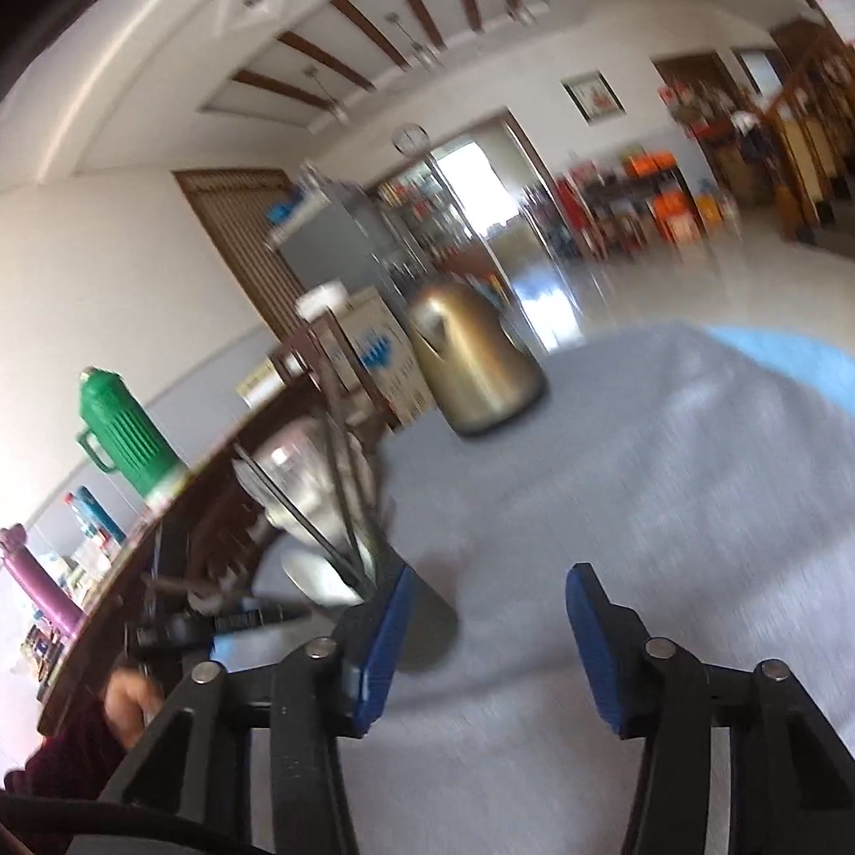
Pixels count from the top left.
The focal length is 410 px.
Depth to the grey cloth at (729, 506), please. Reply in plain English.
The camera is 264 mm from the grey cloth at (729, 506).

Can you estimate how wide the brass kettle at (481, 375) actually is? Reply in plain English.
That'd be about 122 mm.

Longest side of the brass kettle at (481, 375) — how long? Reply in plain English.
Maybe 203 mm.

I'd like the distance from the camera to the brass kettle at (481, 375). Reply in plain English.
Approximately 502 mm.

